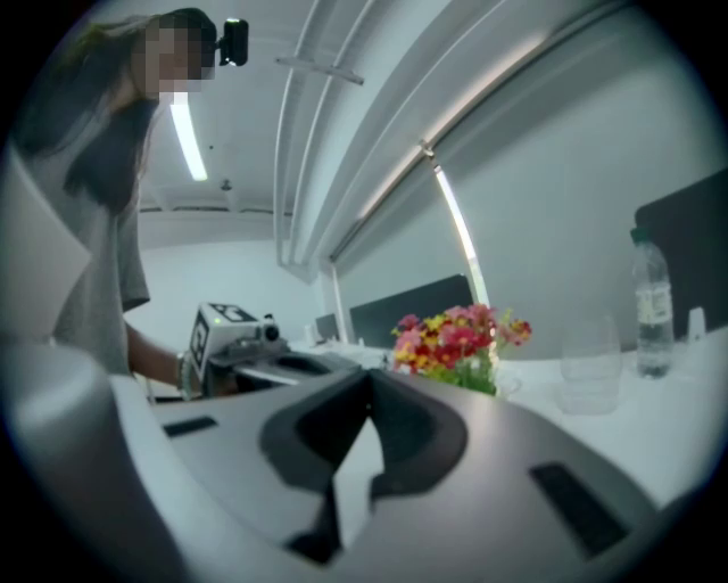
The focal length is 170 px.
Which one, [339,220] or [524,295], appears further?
[339,220]

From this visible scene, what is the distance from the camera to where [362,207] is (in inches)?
51.45

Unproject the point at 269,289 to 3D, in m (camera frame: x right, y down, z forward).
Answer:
(-1.596, 0.008, 2.619)

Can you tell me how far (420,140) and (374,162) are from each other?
284mm

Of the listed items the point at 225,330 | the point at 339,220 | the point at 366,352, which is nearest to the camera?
the point at 225,330

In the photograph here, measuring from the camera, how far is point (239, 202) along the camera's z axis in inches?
100.35

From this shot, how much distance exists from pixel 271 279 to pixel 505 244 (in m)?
3.013

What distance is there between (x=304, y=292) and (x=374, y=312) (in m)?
2.296

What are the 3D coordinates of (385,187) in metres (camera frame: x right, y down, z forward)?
(0.135, -0.712, 1.092)

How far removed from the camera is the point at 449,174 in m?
0.668

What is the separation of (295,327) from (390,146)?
8.703ft

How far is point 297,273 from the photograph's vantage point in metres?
2.883

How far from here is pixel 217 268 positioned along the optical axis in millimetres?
2344

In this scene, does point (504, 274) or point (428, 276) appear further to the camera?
point (428, 276)

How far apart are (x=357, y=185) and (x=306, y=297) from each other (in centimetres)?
219.8

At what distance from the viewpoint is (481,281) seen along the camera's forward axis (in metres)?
0.638

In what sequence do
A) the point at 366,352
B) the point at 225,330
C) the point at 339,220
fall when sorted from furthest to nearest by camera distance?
the point at 339,220 > the point at 366,352 > the point at 225,330

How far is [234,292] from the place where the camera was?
2.382m

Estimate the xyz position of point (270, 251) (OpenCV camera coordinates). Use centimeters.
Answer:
(-169.9, -68.0, 279.0)

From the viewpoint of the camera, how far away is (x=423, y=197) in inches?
33.24

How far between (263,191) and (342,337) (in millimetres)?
2753

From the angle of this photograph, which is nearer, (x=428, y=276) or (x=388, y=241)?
(x=428, y=276)

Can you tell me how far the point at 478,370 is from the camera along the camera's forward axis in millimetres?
158
